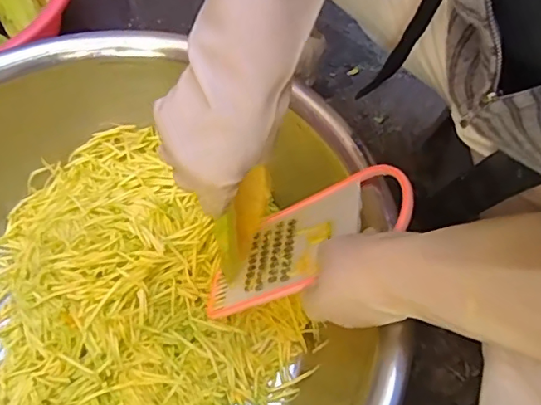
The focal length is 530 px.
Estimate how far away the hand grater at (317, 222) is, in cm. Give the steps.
Edge pixels: (209, 292), (413, 191)
Actual size ≈ 22.3 cm
Apparent size = √((413 - 209)² + (292 - 191)²) = 228 px
Depth = focal length · actual size / apparent size = 530 · 22.3 / 228 = 51.8 cm
